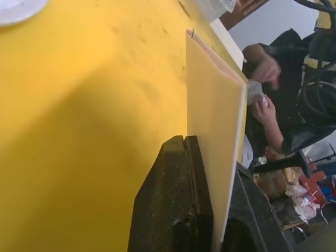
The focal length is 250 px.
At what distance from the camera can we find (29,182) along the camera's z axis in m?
0.087

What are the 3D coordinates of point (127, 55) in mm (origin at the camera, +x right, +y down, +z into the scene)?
(-29, -49, 175)

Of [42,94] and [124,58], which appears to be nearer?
[42,94]

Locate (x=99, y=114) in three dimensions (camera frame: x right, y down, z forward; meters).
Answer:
(-0.035, -0.006, 0.127)

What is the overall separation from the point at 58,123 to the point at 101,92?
3.6 cm

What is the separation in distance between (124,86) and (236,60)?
0.401 meters

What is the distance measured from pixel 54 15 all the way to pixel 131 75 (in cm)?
5.6

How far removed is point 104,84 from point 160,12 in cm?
15.9

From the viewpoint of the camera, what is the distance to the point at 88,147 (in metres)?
0.112

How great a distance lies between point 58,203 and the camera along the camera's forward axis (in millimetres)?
91

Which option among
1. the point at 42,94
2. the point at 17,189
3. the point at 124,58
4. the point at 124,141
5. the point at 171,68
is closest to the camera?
the point at 17,189

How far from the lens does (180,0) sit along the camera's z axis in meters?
0.354

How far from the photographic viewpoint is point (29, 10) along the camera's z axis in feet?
0.366

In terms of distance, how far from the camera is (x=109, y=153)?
0.394ft

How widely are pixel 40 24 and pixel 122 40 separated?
6.4 centimetres

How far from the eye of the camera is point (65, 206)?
0.303 feet

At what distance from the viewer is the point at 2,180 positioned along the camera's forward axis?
81mm

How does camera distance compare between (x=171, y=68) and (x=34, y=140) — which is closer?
(x=34, y=140)

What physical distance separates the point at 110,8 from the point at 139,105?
3.33 inches

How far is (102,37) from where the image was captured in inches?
6.35

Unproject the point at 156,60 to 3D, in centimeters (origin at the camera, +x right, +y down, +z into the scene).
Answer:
(-1.0, -5.5, 20.6)

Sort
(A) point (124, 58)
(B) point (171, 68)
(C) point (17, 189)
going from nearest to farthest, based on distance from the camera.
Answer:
1. (C) point (17, 189)
2. (A) point (124, 58)
3. (B) point (171, 68)
